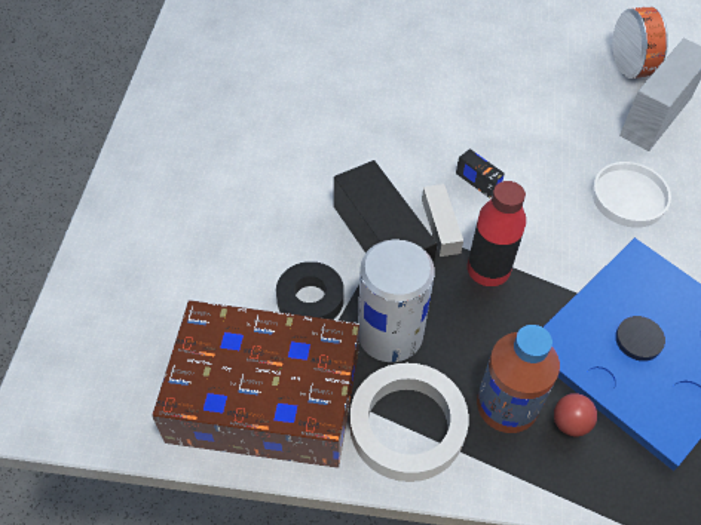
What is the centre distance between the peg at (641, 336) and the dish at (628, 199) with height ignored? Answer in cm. 20
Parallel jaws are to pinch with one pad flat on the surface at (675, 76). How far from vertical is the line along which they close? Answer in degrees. 0
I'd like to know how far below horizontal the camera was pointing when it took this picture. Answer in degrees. 55
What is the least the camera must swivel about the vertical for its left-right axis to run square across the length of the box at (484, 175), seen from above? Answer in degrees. 46
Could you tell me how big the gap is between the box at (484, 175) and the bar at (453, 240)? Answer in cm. 4
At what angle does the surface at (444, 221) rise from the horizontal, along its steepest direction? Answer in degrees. 1
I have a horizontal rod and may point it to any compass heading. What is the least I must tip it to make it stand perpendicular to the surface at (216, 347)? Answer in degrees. 90
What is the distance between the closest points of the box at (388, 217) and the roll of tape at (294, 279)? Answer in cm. 4
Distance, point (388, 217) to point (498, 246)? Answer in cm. 12
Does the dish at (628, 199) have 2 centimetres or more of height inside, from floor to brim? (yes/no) No
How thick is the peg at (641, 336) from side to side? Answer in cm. 5
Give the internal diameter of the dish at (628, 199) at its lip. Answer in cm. 8
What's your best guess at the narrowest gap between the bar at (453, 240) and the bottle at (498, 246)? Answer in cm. 1
